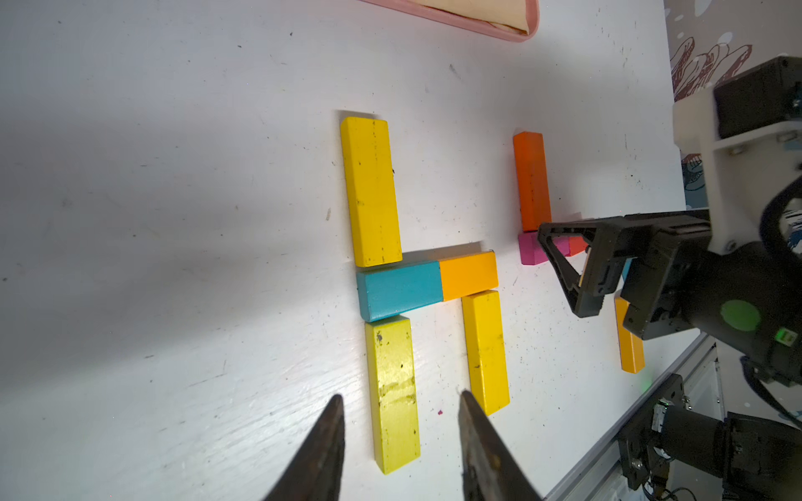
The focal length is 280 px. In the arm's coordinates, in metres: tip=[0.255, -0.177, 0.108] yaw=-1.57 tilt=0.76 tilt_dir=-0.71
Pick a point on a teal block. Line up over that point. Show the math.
Teal block: at (397, 289)
Where the gripper would land: (319, 343)
Offset right in the picture ≈ 0.046 m
Offset up in the picture ≈ 0.030 m
Picture right, in the arm's axes = (cos(yaw), sin(yaw)) = (cos(-1.57), sin(-1.57)) = (0.001, -1.000)
Picture up, in the arm's axes = (-sin(yaw), cos(yaw)) = (1.000, 0.001)
Move = offset right × picture right + offset up × picture up = 0.046 × (0.001, -1.000) + 0.030 × (1.000, 0.001) = (0.030, -0.046) m
Goal = tip + move = (0.255, -0.177) + (0.030, -0.046) = (0.285, -0.223) m
Length of the move = √(0.030² + (-0.046)²) = 0.055 m
Lined up before moving (within 0.02 m)? 0.055 ≥ 0.02, so no
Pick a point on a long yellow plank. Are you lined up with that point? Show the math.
Long yellow plank: at (480, 305)
Where the gripper would land: (319, 343)
Offset right in the picture ≈ 0.124 m
Offset up in the picture ≈ 0.015 m
Picture right, in the arm's axes = (cos(yaw), sin(yaw)) = (cos(-1.57), sin(-1.57)) = (0.001, -1.000)
Picture up, in the arm's axes = (-sin(yaw), cos(yaw)) = (1.000, 0.001)
Move = offset right × picture right + offset up × picture up = 0.124 × (0.001, -1.000) + 0.015 × (1.000, 0.001) = (0.015, -0.124) m
Goal = tip + move = (0.255, -0.177) + (0.015, -0.124) = (0.270, -0.301) m
Length of the move = √(0.015² + (-0.124)²) = 0.125 m
Lined up (within 0.02 m)? 0.125 ≥ 0.02, so no
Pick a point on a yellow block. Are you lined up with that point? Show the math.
Yellow block: at (366, 136)
Where the gripper would land: (319, 343)
Offset right in the picture ≈ 0.023 m
Offset up in the picture ≈ 0.123 m
Picture right, in the arm's axes = (cos(yaw), sin(yaw)) = (cos(-1.57), sin(-1.57)) = (0.001, -1.000)
Picture up, in the arm's axes = (-sin(yaw), cos(yaw)) = (1.000, 0.001)
Move = offset right × picture right + offset up × picture up = 0.023 × (0.001, -1.000) + 0.123 × (1.000, 0.001) = (0.123, -0.023) m
Goal = tip + move = (0.255, -0.177) + (0.123, -0.023) = (0.378, -0.200) m
Length of the move = √(0.123² + (-0.023)²) = 0.125 m
Lined up (within 0.02 m)? 0.125 ≥ 0.02, so no
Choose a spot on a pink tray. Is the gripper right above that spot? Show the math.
Pink tray: at (455, 18)
Where the gripper would land: (319, 343)
Offset right in the picture ≈ 0.101 m
Offset up in the picture ≈ 0.235 m
Picture right, in the arm's axes = (cos(yaw), sin(yaw)) = (cos(-1.57), sin(-1.57)) = (0.001, -1.000)
Picture up, in the arm's axes = (-sin(yaw), cos(yaw)) = (1.000, 0.001)
Move = offset right × picture right + offset up × picture up = 0.101 × (0.001, -1.000) + 0.235 × (1.000, 0.001) = (0.235, -0.101) m
Goal = tip + move = (0.255, -0.177) + (0.235, -0.101) = (0.490, -0.278) m
Length of the move = √(0.235² + (-0.101)²) = 0.256 m
Lined up (within 0.02 m)? 0.256 ≥ 0.02, so no
